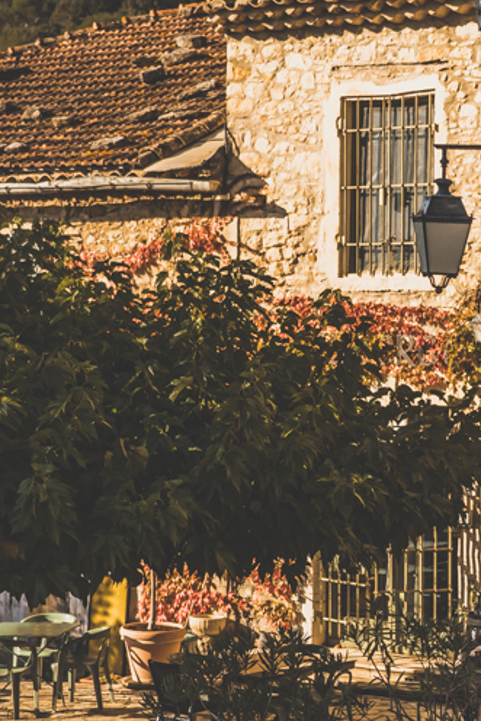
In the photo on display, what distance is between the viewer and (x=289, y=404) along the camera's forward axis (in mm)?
10593

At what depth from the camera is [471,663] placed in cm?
840

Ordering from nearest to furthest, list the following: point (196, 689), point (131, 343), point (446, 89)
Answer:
1. point (196, 689)
2. point (131, 343)
3. point (446, 89)

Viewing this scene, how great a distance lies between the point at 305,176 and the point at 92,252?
2.68 m

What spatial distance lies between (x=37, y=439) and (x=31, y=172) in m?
7.81

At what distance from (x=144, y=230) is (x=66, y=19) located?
23.8m

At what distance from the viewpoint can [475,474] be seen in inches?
431

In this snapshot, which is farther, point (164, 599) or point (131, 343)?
point (164, 599)

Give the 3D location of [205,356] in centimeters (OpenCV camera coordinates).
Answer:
(-25, -3, 1041)

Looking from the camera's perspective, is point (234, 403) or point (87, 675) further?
point (87, 675)

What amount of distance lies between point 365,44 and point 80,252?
3841 millimetres

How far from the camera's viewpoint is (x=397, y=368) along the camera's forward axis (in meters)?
14.8

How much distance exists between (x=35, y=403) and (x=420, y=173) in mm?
6288

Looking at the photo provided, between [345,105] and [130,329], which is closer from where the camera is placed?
[130,329]

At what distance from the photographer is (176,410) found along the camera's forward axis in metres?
10.4

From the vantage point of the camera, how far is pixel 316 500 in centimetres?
1032

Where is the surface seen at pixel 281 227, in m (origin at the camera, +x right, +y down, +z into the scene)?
(0.42, -1.38, 15.52)

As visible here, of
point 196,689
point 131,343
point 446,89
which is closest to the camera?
point 196,689

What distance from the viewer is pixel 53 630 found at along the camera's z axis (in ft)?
47.1

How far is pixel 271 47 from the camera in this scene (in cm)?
1565

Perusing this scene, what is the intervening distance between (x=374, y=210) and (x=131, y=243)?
2.80 metres

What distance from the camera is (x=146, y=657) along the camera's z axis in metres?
15.5

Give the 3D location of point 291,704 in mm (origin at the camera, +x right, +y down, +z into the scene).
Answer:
(275, 1869, 8108)
